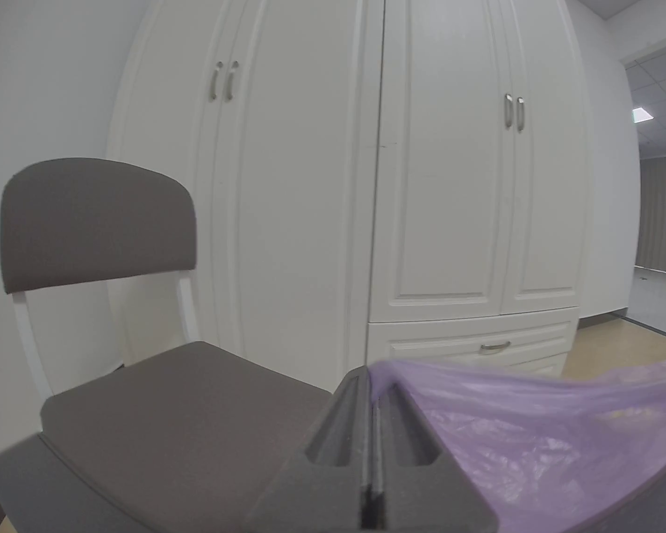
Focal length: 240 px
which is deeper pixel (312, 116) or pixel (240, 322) pixel (240, 322)
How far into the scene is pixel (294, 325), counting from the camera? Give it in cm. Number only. 62.1
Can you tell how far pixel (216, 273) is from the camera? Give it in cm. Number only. 59.8
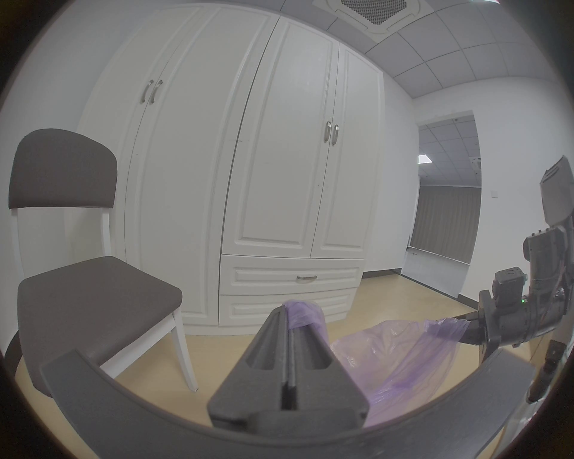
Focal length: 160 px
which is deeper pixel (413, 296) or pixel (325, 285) pixel (413, 296)
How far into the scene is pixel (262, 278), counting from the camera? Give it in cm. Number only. 65.3
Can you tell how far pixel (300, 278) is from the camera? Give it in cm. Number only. 71.5
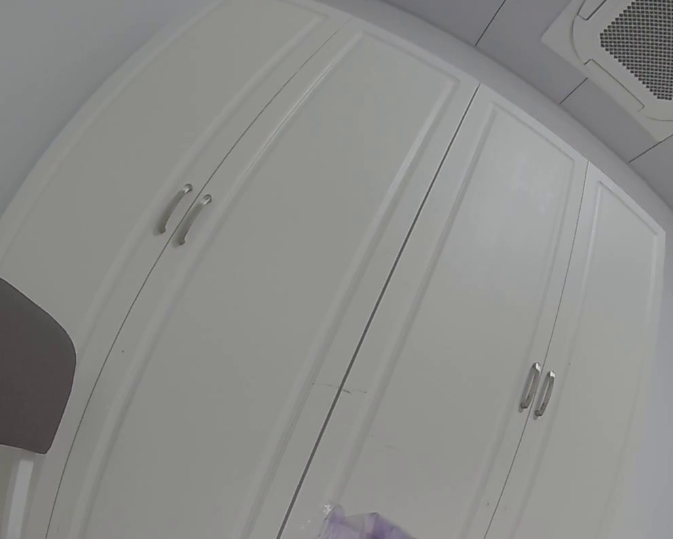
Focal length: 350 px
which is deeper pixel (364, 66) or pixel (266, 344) pixel (364, 66)
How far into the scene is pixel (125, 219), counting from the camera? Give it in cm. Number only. 64.4
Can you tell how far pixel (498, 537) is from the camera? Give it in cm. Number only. 52.4
